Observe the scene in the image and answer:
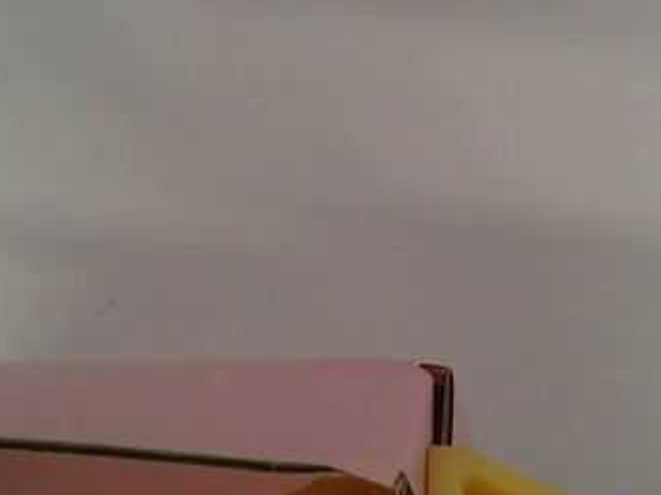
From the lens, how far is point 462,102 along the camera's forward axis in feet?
0.80

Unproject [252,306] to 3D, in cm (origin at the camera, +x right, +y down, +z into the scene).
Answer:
(-2.2, 1.7, 22.9)

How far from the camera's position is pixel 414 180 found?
9.24 inches

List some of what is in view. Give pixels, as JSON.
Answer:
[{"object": "paper box", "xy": [68, 404]}]

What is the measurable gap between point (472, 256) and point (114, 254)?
110 millimetres

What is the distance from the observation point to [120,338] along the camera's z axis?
0.23 m

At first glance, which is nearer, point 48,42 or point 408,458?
point 408,458

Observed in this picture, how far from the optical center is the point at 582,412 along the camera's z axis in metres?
0.19

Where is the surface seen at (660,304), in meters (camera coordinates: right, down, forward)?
(0.087, 0.015, 0.200)

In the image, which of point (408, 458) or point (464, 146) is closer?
point (408, 458)

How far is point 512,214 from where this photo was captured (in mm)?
222

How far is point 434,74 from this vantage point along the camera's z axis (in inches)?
9.84

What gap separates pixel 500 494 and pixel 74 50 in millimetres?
258

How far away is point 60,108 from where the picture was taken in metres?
0.28

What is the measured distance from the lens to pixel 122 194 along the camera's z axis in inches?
10.16

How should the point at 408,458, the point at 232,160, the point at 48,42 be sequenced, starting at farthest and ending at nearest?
the point at 48,42
the point at 232,160
the point at 408,458

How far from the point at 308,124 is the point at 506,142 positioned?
0.211 feet

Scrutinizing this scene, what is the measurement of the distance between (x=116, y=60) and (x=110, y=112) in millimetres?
23
